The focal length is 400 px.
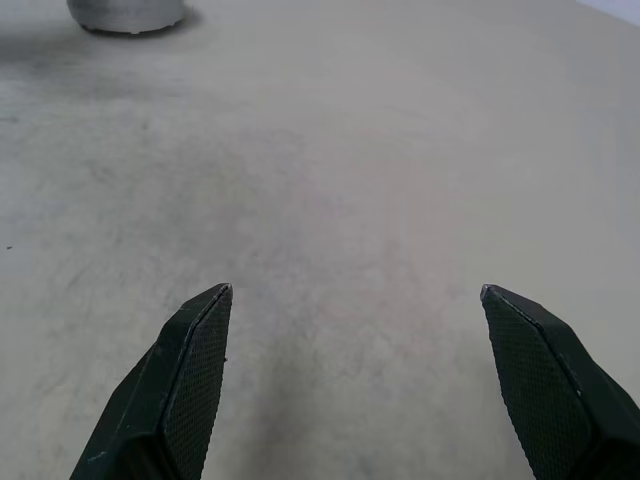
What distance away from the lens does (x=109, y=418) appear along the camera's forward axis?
0.062 metres

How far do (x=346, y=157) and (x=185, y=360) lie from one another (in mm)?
178

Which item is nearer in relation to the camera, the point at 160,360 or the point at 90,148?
the point at 160,360

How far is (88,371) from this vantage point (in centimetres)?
13.0

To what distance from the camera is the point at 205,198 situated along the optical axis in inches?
7.73

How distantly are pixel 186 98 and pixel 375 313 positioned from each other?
0.199m

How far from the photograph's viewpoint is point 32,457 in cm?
11.1

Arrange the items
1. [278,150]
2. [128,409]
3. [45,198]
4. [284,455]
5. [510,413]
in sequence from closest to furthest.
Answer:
[128,409] → [510,413] → [284,455] → [45,198] → [278,150]

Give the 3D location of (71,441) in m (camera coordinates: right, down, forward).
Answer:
(-0.072, 0.060, 0.115)

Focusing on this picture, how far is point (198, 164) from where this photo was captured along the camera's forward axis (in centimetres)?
21.5

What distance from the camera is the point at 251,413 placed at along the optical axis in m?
0.125

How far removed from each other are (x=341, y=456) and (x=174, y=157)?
172mm

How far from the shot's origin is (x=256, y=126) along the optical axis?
0.246 m

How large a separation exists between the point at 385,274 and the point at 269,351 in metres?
0.060

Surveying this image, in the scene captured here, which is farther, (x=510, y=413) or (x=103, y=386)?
(x=103, y=386)

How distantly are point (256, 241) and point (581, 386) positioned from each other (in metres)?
0.135

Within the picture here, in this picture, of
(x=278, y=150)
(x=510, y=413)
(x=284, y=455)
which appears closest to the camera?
(x=510, y=413)

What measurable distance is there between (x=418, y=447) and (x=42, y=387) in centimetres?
12.1

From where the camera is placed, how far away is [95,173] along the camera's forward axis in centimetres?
20.4

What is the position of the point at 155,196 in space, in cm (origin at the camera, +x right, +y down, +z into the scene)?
(-7.9, -2.0, 19.5)

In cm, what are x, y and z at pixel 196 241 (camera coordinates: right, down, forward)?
(-5.2, 0.2, 17.6)

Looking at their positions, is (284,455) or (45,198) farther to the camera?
(45,198)

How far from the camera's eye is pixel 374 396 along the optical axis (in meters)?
0.132
